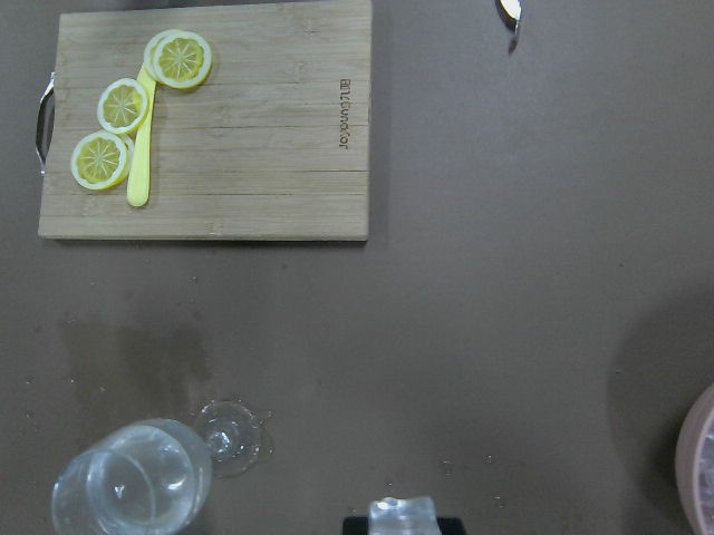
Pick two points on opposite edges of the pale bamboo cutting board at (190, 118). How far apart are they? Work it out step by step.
Real span ≈ 32.4 cm
Opposite edges: (54, 118), (368, 120)
Apparent span = √((368 − 54)² + (120 − 118)²) = 314 px
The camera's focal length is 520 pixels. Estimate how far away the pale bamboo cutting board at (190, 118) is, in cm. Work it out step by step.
Distance from the camera = focal length × real span / apparent span = 520 × 32.4 / 314 = 53.7 cm
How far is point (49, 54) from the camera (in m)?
0.557
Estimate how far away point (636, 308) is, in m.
0.456
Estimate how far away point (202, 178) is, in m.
0.502
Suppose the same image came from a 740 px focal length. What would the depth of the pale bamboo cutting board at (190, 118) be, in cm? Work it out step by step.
Distance from the camera = focal length × real span / apparent span = 740 × 32.4 / 314 = 76.4 cm
